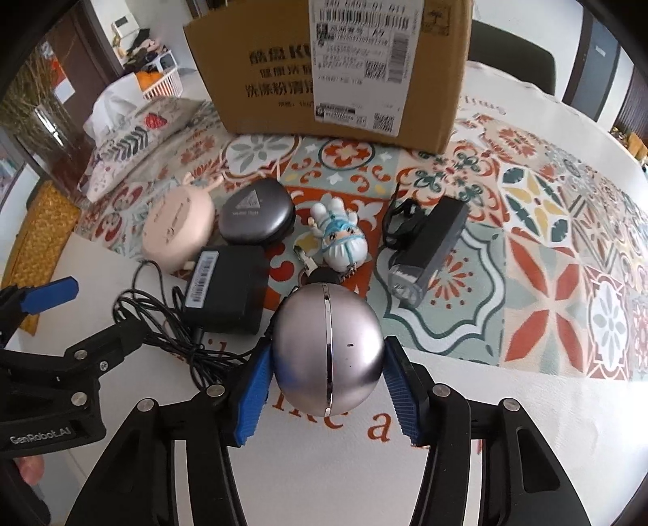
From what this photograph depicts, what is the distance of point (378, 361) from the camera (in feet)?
0.337

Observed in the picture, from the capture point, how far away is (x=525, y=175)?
173mm

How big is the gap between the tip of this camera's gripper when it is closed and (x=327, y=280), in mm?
39

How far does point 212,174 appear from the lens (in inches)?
8.64

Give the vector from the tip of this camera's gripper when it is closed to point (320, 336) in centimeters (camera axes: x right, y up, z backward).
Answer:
(-0.4, 1.3, 3.0)

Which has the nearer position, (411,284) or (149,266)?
(411,284)

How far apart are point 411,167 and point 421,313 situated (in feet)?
0.408

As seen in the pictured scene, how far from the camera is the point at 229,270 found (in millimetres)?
134

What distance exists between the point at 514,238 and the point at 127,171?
1.537 feet

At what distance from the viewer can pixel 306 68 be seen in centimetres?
14.3

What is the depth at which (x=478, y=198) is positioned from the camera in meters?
0.167

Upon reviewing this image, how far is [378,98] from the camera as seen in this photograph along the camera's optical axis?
0.504 ft

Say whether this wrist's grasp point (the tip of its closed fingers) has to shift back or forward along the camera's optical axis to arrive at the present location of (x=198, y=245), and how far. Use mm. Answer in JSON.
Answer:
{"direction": "forward", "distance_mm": 27}

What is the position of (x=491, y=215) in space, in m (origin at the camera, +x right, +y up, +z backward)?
(0.127, 0.049, -0.160)

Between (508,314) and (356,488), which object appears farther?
(508,314)

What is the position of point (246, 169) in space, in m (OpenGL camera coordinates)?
(-0.077, 0.104, -0.213)

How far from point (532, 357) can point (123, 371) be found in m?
0.310

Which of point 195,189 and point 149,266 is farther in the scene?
point 149,266

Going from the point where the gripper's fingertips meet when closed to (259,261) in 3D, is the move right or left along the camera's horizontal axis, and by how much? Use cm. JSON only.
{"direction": "left", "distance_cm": 4.1}

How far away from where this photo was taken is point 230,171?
216 mm

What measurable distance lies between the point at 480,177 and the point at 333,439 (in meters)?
0.228

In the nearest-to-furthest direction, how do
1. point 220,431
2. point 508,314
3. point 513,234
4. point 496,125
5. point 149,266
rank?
point 220,431 → point 508,314 → point 513,234 → point 149,266 → point 496,125

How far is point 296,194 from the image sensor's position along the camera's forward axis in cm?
18.9

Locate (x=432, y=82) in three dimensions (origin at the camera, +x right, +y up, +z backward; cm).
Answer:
(7.4, 13.8, -12.4)

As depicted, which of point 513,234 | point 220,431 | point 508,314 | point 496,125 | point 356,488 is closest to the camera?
point 220,431

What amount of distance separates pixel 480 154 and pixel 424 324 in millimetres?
182

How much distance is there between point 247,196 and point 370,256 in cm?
9.2
